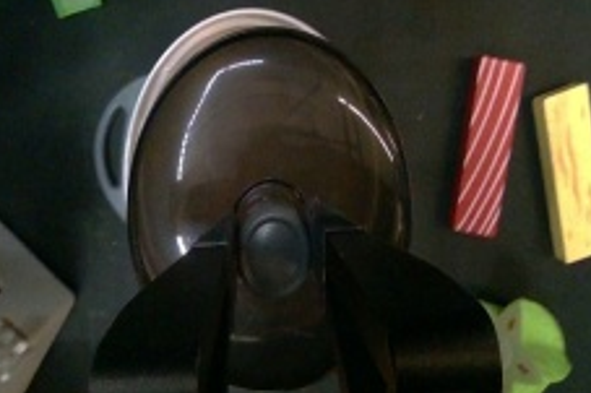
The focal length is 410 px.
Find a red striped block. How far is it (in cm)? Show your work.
Location: (498, 84)
Edge pixels: (465, 143), (509, 150)
Span in pixels = sqrt((509 - 465)^2 + (150 - 143)^2) = 45 px
Real span ≈ 2.6 cm
Depth = focal length * real span / span in pixels = 410 * 2.6 / 45 = 23.7 cm
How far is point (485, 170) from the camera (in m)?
0.236
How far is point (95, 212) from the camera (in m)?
0.252
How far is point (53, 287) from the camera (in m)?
0.244
